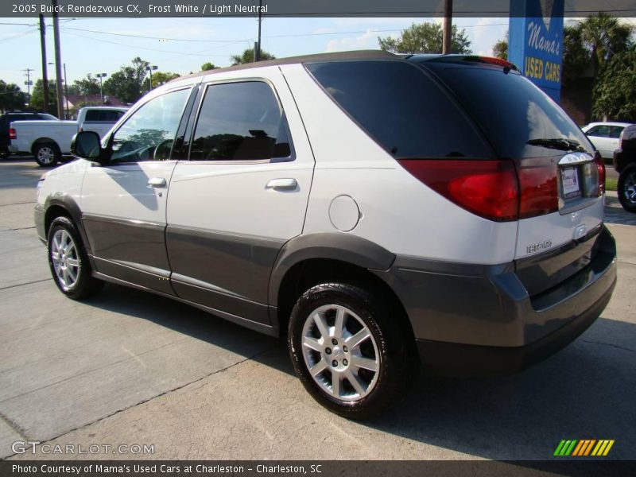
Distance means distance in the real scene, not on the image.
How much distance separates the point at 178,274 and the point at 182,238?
0.28 metres

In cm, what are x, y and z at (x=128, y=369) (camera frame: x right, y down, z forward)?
(-125, 86, 347)

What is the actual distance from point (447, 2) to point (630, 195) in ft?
19.7

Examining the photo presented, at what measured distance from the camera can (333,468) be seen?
8.07ft

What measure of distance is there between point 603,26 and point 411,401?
3451 centimetres

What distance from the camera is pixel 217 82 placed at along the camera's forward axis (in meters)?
3.52

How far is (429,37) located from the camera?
47312 mm

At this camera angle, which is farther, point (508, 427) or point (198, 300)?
point (198, 300)

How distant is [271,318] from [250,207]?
0.67 metres

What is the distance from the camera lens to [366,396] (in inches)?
106

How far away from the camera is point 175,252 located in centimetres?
362

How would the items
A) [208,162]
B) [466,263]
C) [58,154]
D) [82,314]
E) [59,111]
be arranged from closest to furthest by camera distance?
[466,263] → [208,162] → [82,314] → [58,154] → [59,111]

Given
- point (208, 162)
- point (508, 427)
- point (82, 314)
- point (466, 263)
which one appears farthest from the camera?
point (82, 314)

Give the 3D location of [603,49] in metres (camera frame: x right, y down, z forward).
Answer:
(16.72, -11.08, 30.94)

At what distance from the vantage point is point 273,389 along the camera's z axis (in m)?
3.19

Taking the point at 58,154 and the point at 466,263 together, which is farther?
the point at 58,154

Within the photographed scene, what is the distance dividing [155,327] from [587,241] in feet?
10.3

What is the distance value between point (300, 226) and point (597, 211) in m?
1.75

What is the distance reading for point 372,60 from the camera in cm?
276

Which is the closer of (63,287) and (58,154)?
(63,287)

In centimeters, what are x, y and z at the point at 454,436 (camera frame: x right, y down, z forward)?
(70, 102, 270)

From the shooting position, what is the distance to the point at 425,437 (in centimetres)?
269

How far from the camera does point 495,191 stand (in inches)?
89.3
